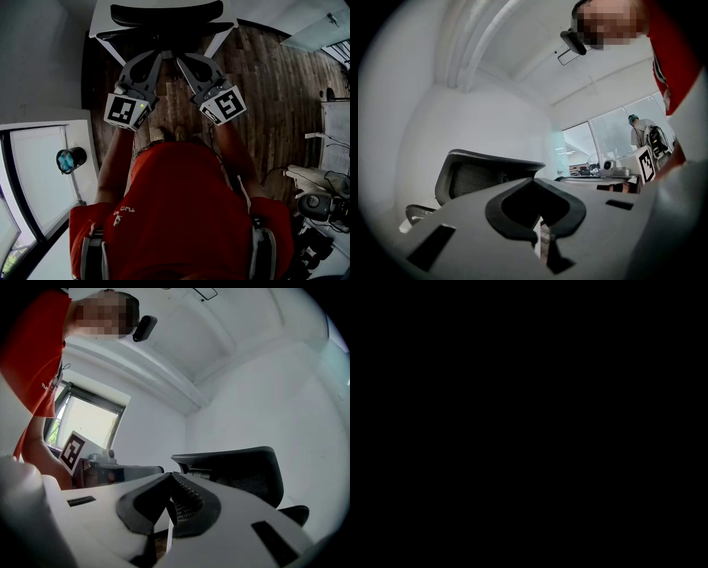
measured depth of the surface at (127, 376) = 0.97 m
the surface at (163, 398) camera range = 1.34 m
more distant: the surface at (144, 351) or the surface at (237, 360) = the surface at (237, 360)
